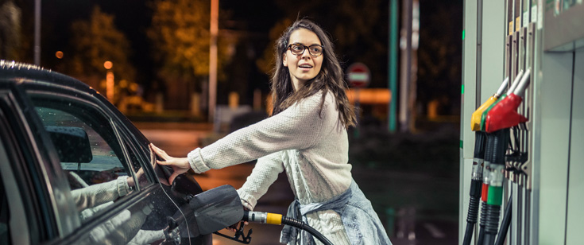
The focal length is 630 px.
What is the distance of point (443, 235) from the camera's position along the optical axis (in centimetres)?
698

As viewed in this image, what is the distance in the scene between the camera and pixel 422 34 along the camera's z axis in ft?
108

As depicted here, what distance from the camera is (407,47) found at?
19.4 m

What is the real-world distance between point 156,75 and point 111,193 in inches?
1834

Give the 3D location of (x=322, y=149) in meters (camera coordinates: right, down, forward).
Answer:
(0.12, 0.11, 2.49)

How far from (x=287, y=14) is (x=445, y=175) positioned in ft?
56.6

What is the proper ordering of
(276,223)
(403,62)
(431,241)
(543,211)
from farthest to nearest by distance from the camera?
(403,62) > (431,241) > (276,223) > (543,211)

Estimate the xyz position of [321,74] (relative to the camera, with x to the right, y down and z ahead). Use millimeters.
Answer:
(125, -204, 2664)

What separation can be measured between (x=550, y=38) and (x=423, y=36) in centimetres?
3186

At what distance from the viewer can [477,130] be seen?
2.32 metres

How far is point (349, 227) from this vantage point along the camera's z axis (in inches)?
97.0

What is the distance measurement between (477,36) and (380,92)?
40.1 m

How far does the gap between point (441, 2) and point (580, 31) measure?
32.1 metres

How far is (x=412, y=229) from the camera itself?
23.9 feet

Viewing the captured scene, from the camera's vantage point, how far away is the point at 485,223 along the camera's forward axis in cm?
222

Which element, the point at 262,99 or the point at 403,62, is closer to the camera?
the point at 403,62

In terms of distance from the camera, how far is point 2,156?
4.82 feet

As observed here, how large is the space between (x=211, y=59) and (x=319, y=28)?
34.8 metres

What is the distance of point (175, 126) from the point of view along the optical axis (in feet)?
104

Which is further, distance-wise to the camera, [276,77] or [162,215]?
[276,77]

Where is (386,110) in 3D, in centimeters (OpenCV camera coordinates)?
(688, -90, 4556)

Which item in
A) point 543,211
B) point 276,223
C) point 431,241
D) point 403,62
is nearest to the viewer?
point 543,211

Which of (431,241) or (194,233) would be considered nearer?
(194,233)
